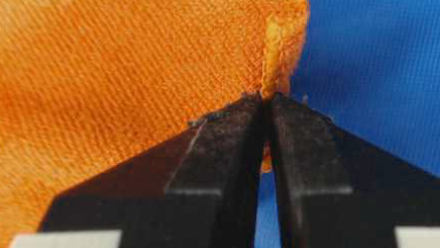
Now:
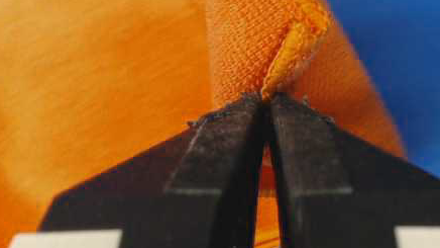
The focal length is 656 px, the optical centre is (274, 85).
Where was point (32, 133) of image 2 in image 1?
out of view
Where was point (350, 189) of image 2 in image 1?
on the gripper
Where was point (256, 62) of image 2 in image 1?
moved
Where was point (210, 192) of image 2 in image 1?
on the gripper
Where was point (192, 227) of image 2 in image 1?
on the gripper
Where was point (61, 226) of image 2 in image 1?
on the gripper
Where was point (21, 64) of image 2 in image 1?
out of view
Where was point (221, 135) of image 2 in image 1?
on the gripper
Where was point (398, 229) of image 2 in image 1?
on the gripper
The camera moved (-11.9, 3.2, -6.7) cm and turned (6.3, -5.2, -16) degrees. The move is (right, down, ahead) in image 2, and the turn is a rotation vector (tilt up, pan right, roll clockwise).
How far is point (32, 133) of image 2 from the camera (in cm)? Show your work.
Same point in image 1: out of view, so can't triangulate
Estimated depth ≈ 28.7 cm
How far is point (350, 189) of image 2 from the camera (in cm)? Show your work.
Same point in image 1: it moves with the camera, so can't triangulate
Estimated depth ≈ 9.0 cm
